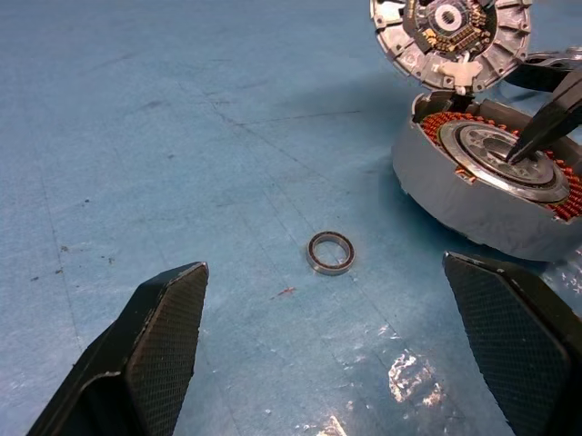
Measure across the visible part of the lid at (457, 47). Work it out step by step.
Real size ≈ 7.2 cm
Endpoints: (382, 47), (526, 47)
Apparent size = 526 - 382 = 144 px
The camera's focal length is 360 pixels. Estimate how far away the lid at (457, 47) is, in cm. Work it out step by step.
Distance = focal length * real size / apparent size = 360 * 7.2 / 144 = 18.0 cm
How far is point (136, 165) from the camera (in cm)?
17.9
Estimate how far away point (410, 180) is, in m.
0.16
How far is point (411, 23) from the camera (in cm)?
19.0
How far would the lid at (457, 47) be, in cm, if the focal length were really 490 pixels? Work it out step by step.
Distance = focal length * real size / apparent size = 490 * 7.2 / 144 = 24.5 cm
